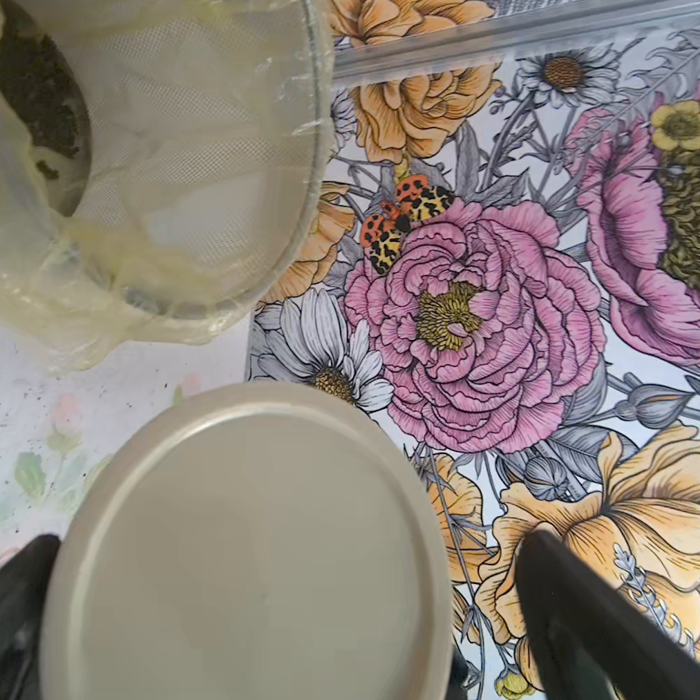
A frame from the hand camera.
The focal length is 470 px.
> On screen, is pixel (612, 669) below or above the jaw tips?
Pixel (612, 669) appears below the jaw tips in the picture.
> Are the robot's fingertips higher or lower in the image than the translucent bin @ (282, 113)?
In the image, the robot's fingertips appear lower than the translucent bin @ (282, 113).
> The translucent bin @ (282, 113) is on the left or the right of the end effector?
Relative to my fingers, the translucent bin @ (282, 113) is on my left.
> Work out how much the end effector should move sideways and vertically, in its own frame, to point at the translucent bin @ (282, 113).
Aligning the claw with the translucent bin @ (282, 113) in gripper coordinates takes 1.3 centimetres left and 4.5 centimetres up.
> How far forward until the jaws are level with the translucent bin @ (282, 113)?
The fingertips would come level with the translucent bin @ (282, 113) after a forward move of 32.4 centimetres.
